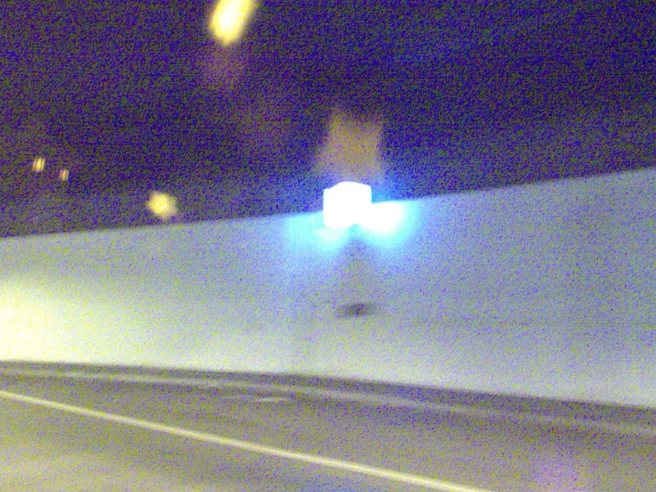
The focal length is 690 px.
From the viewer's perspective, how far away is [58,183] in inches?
609

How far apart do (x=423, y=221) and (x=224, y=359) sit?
486 centimetres

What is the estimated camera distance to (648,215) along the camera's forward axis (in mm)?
7912

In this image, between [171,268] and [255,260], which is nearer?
[255,260]

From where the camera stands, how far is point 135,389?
10.8m

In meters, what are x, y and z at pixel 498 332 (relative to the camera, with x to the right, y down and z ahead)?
(2.34, 1.15, 9.23)

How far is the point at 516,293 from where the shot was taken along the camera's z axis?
9.08 m

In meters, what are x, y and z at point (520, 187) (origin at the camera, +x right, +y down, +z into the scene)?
(2.61, -0.76, 9.16)

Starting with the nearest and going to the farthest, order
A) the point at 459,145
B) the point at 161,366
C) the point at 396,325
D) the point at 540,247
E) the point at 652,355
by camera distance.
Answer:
1. the point at 652,355
2. the point at 540,247
3. the point at 459,145
4. the point at 396,325
5. the point at 161,366

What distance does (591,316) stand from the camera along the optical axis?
834cm

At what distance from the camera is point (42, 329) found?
1553 centimetres

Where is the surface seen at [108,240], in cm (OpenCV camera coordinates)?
(-456, -9, 1465)

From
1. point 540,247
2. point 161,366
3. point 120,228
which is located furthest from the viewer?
point 120,228

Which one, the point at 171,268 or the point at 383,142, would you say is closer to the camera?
the point at 383,142

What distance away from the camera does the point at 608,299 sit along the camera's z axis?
819 centimetres

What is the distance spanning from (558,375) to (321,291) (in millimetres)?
4447

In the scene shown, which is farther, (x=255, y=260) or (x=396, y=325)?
(x=255, y=260)

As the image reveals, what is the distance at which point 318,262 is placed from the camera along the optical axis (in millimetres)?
11790

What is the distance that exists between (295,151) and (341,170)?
119 cm

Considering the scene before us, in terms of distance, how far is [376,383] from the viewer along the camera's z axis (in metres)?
9.77

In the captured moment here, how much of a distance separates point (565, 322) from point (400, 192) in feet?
10.8

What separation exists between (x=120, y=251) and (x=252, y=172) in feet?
11.9

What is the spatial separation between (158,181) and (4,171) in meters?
4.81
